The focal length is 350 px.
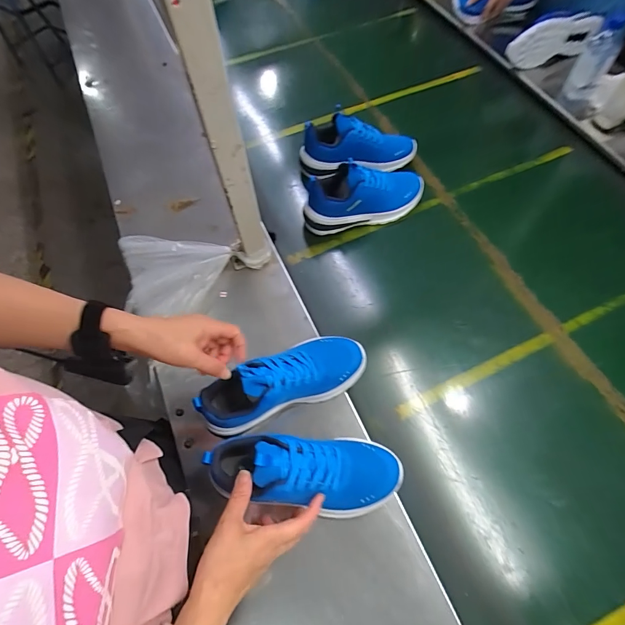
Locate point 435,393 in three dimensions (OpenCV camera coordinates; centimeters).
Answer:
(20.4, 13.4, 58.4)

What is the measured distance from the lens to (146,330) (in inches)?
14.76

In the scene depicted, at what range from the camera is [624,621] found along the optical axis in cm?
45.2

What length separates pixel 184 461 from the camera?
20.53 inches

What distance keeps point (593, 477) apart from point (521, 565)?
0.560 feet

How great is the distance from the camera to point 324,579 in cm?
45.6

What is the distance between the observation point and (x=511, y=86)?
95.5 cm

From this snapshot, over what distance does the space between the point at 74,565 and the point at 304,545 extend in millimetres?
334

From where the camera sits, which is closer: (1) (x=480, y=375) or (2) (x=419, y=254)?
(1) (x=480, y=375)

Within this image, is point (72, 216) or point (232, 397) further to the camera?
point (72, 216)

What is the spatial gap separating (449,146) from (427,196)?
474 mm

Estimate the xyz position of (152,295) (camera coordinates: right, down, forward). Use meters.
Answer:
(-0.283, -0.030, 0.622)

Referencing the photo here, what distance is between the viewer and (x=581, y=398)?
57.8 cm

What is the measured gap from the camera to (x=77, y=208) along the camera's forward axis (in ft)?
5.666

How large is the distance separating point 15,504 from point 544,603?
23.80 inches

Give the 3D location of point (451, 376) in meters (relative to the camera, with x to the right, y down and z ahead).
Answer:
(0.236, 0.109, 0.598)

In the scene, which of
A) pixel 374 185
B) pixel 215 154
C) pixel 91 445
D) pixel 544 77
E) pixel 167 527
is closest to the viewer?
pixel 91 445

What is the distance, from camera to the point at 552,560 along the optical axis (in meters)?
0.481

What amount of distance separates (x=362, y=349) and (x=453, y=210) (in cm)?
40.6

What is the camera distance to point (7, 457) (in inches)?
7.65

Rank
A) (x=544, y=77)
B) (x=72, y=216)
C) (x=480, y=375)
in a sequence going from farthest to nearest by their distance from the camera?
(x=72, y=216) > (x=544, y=77) > (x=480, y=375)

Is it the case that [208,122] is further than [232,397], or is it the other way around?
[232,397]

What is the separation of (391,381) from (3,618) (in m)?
0.504
